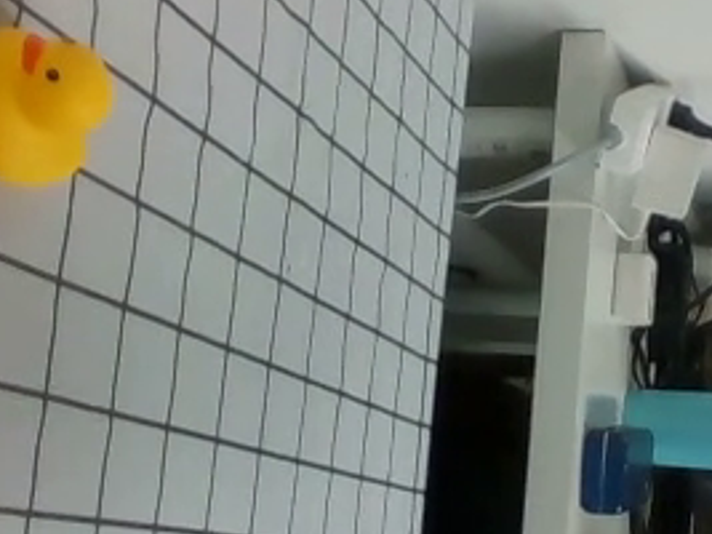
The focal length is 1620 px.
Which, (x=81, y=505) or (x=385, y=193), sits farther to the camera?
(x=385, y=193)

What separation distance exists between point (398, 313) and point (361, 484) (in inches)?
4.14

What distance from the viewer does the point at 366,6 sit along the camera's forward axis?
0.84m

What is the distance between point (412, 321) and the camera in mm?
899

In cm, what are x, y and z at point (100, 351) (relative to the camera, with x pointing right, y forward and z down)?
(-8.7, 56.5, 2.9)

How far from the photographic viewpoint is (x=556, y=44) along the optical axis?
3.931 ft

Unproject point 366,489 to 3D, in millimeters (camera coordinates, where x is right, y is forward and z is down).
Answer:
(5, 824, 114)

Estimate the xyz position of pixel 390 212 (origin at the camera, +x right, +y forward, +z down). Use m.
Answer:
(0.018, 0.864, -0.029)

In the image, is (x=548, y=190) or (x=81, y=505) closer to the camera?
(x=81, y=505)

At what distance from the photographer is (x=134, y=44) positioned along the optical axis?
0.59m

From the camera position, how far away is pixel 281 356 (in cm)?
71.9

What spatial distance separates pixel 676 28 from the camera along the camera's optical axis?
3.758 feet

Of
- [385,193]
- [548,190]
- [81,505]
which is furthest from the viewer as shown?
[548,190]

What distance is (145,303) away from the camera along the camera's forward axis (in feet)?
1.96

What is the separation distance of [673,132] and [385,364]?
552mm

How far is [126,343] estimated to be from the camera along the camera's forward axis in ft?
1.92

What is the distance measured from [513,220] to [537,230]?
0.109ft

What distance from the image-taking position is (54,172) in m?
0.50

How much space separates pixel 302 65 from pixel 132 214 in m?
0.19

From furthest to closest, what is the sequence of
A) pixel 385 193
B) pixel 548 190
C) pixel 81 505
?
pixel 548 190, pixel 385 193, pixel 81 505

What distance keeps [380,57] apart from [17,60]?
15.89 inches

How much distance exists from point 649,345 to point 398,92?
2.044 ft
